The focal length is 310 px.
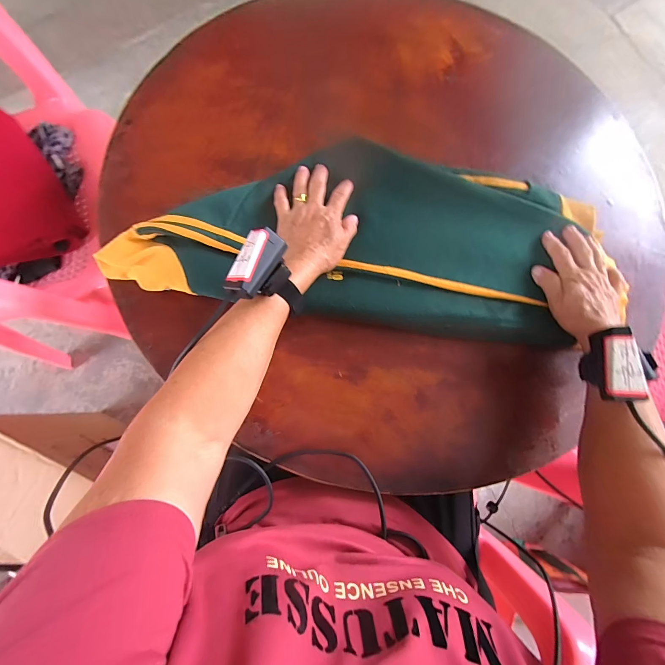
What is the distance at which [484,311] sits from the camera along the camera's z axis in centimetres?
38.7

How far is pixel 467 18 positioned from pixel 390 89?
22.6cm

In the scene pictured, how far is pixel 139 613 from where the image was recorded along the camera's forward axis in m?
0.15

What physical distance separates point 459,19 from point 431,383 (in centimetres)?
62.5

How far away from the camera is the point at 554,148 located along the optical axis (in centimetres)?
48.3

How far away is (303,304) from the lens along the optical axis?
347 millimetres

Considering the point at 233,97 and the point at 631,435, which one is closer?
the point at 631,435

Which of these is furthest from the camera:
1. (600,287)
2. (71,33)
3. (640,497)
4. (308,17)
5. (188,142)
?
(71,33)

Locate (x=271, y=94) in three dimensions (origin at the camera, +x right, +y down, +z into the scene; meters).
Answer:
(-0.092, -0.357, 0.465)

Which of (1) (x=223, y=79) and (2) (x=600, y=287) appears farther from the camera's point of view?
(1) (x=223, y=79)

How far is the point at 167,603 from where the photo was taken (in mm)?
162

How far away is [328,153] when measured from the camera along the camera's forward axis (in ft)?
1.36

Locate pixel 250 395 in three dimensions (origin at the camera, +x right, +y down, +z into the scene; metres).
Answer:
(-0.076, 0.059, 0.287)

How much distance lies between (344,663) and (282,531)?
0.333 ft

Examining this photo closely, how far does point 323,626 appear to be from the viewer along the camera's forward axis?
20.3 centimetres

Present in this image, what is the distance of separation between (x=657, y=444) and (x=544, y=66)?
588mm

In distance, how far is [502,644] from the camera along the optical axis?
0.21 m

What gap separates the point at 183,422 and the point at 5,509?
0.54 metres

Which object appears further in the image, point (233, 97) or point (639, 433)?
point (233, 97)

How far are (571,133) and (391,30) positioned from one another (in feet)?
1.09

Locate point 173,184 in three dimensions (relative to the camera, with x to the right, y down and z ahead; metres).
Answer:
(-0.220, -0.203, 0.427)

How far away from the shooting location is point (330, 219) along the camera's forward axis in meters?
0.37

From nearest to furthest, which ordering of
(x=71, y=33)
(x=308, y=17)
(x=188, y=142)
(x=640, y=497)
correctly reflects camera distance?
(x=640, y=497) < (x=188, y=142) < (x=308, y=17) < (x=71, y=33)
